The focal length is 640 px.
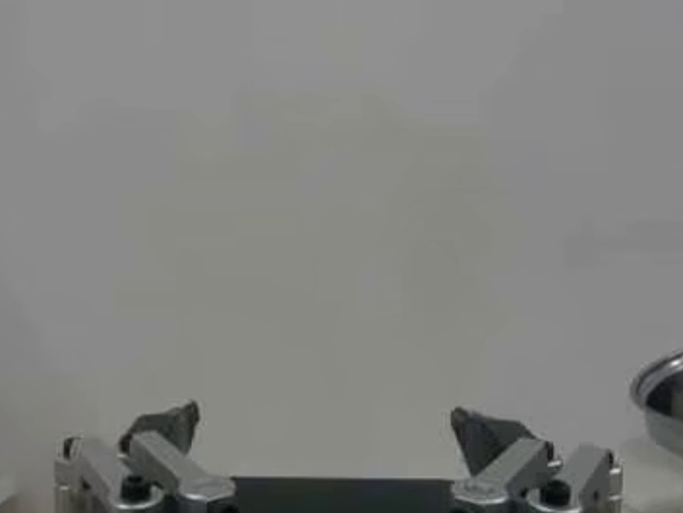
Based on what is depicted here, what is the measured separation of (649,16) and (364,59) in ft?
0.993

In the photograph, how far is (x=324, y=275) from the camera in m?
0.709

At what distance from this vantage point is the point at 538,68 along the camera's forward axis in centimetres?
69.6

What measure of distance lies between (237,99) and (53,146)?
225 mm

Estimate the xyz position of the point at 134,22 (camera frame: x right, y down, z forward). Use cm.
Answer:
(-23.9, -26.9, 71.8)

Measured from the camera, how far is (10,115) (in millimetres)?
727

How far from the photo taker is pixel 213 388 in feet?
2.356

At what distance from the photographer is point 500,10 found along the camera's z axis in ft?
2.288

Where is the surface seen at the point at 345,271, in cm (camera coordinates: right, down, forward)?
(0.3, 1.7, 70.8)

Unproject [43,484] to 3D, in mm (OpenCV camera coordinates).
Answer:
(-354, 271, 730)

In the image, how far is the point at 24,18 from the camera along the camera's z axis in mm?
725

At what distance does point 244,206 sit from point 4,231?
0.291 metres

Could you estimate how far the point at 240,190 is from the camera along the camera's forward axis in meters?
0.713

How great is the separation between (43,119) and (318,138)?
1.066 ft

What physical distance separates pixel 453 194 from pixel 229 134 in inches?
10.16

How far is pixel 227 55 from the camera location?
712mm

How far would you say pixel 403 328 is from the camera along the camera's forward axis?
0.706 meters

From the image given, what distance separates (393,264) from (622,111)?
290 mm
